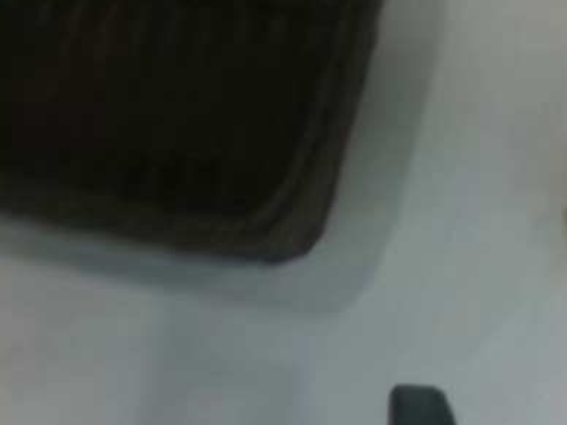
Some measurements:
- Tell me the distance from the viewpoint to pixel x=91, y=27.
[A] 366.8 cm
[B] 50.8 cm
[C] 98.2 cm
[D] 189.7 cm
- [B]
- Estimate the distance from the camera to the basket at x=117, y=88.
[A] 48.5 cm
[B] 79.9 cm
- [A]
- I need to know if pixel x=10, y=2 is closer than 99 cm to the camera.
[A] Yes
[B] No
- [A]
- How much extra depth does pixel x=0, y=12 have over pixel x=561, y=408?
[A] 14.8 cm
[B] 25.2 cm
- [A]
